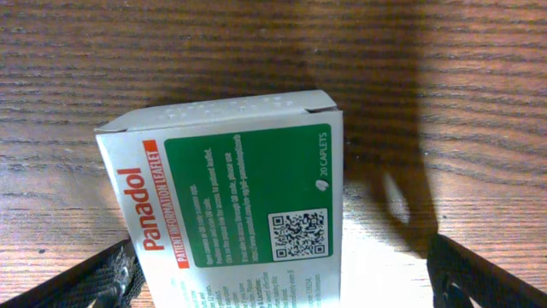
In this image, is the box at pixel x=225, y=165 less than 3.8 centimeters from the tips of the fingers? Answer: no
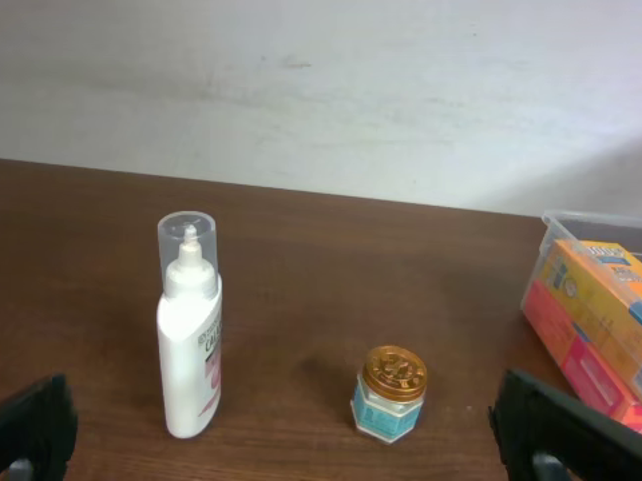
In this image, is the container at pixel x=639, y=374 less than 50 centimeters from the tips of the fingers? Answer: yes
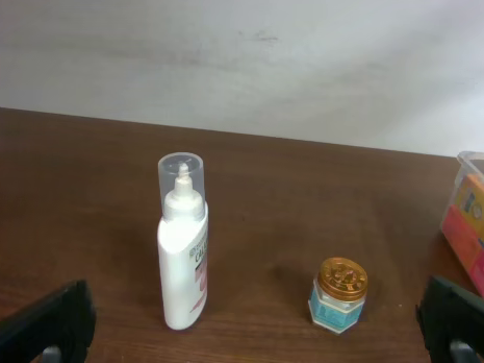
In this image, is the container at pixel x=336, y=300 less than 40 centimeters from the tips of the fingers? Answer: yes
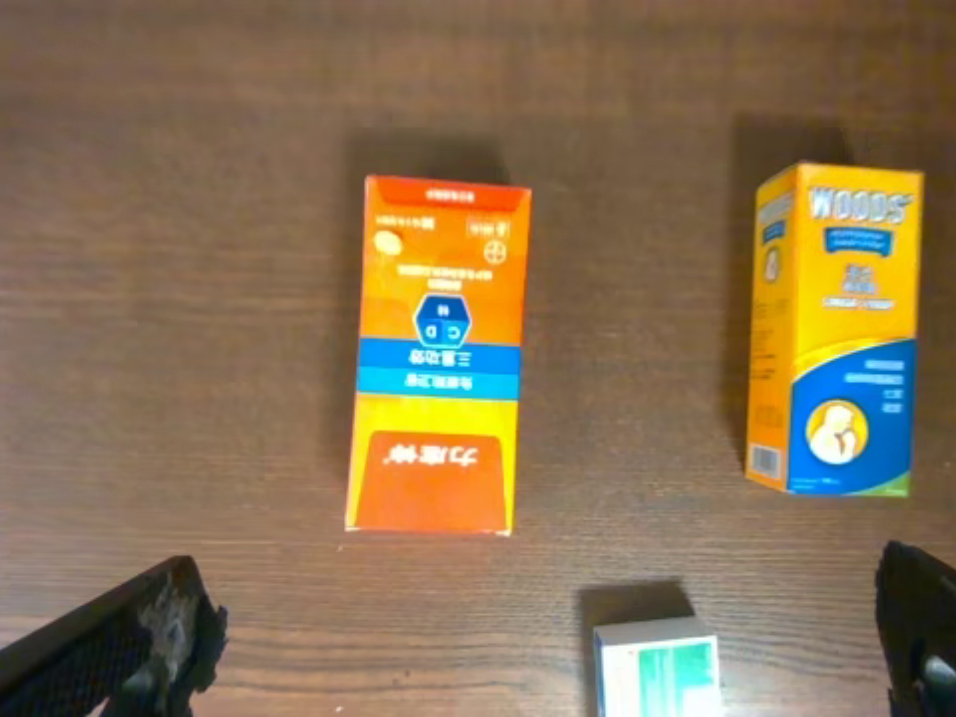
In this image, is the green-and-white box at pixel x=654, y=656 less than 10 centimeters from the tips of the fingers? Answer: no
